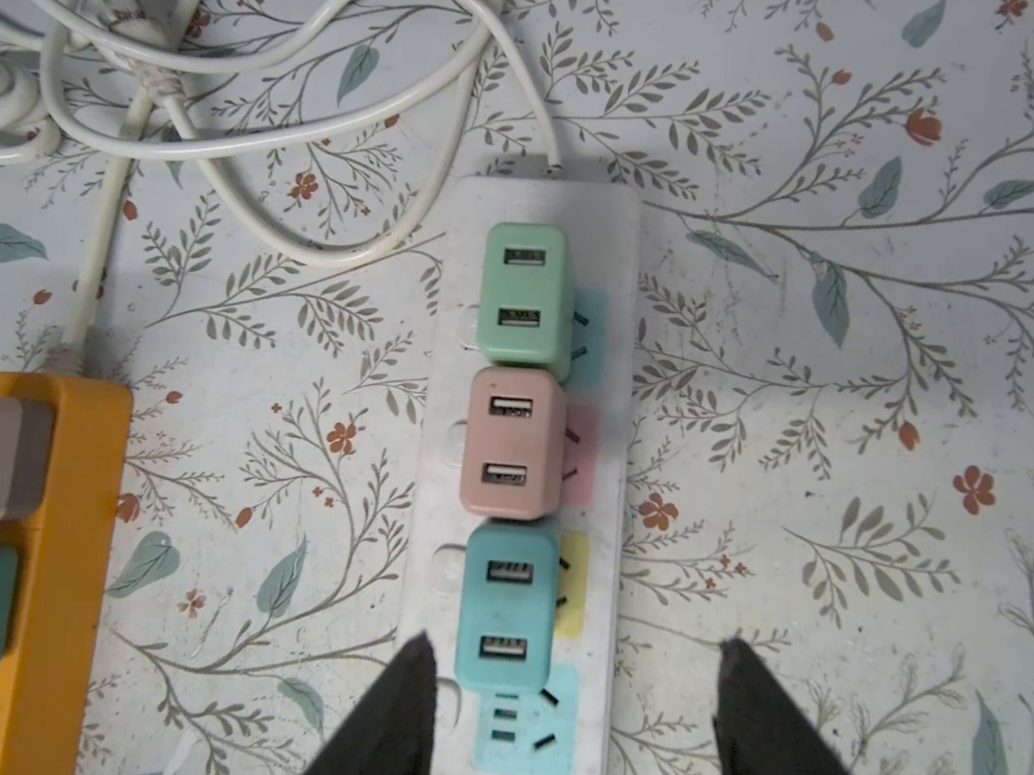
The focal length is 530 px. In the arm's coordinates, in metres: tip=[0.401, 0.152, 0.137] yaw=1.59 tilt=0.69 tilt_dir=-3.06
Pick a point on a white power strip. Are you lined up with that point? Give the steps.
White power strip: at (439, 429)
Spot straight below the gripper: (586, 580)
Offset right in the picture ≈ -0.055 m
Offset up in the picture ≈ 0.050 m
Picture right, in the arm's axes = (cos(yaw), sin(yaw)) = (cos(1.59), sin(1.59)) = (-0.019, 1.000)
Picture up, in the arm's axes = (-sin(yaw), cos(yaw)) = (-1.000, -0.019)
Move = offset right × picture right + offset up × picture up = -0.055 × (-0.019, 1.000) + 0.050 × (-1.000, -0.019) = (-0.049, -0.056) m
New position = tip + move = (0.401, 0.152) + (-0.049, -0.056) = (0.352, 0.096) m
Length of the move = √((-0.049)² + (-0.056)²) = 0.074 m
Lined up (within 0.02 m)? 0.074 ≥ 0.02, so no
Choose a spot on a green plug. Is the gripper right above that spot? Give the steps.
Green plug: at (524, 292)
Spot straight below the gripper: (586, 580)
Offset right in the picture ≈ -0.016 m
Offset up in the picture ≈ 0.082 m
Picture right, in the arm's axes = (cos(yaw), sin(yaw)) = (cos(1.59), sin(1.59)) = (-0.019, 1.000)
Picture up, in the arm's axes = (-sin(yaw), cos(yaw)) = (-1.000, -0.019)
Move = offset right × picture right + offset up × picture up = -0.016 × (-0.019, 1.000) + 0.082 × (-1.000, -0.019) = (-0.082, -0.018) m
New position = tip + move = (0.401, 0.152) + (-0.082, -0.018) = (0.319, 0.134) m
Length of the move = √((-0.082)² + (-0.018)²) = 0.084 m
Lined up (within 0.02 m)? 0.084 ≥ 0.02, so no
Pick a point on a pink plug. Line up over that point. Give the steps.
Pink plug: at (510, 444)
Spot straight below the gripper: (586, 580)
Offset right in the picture ≈ -0.020 m
Offset up in the picture ≈ 0.040 m
Picture right, in the arm's axes = (cos(yaw), sin(yaw)) = (cos(1.59), sin(1.59)) = (-0.019, 1.000)
Picture up, in the arm's axes = (-sin(yaw), cos(yaw)) = (-1.000, -0.019)
Move = offset right × picture right + offset up × picture up = -0.020 × (-0.019, 1.000) + 0.040 × (-1.000, -0.019) = (-0.040, -0.021) m
New position = tip + move = (0.401, 0.152) + (-0.040, -0.021) = (0.361, 0.131) m
Length of the move = √((-0.040)² + (-0.021)²) = 0.045 m
Lined up to begin with (within 0.02 m)? 0.045 ≥ 0.02, so no
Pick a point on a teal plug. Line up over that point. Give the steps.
Teal plug: at (506, 608)
Spot straight below the gripper: (586, 580)
Offset right in the picture ≈ -0.020 m
Offset up in the picture ≈ -0.001 m
Picture right, in the arm's axes = (cos(yaw), sin(yaw)) = (cos(1.59), sin(1.59)) = (-0.019, 1.000)
Picture up, in the arm's axes = (-sin(yaw), cos(yaw)) = (-1.000, -0.019)
Move = offset right × picture right + offset up × picture up = -0.020 × (-0.019, 1.000) + (-0.001) × (-1.000, -0.019) = (0.001, -0.020) m
New position = tip + move = (0.401, 0.152) + (0.001, -0.020) = (0.402, 0.132) m
Length of the move = √(0.001² + (-0.020)²) = 0.02002 m
Lined up to begin with (within 0.02 m)? 0.02002 ≥ 0.02, so no
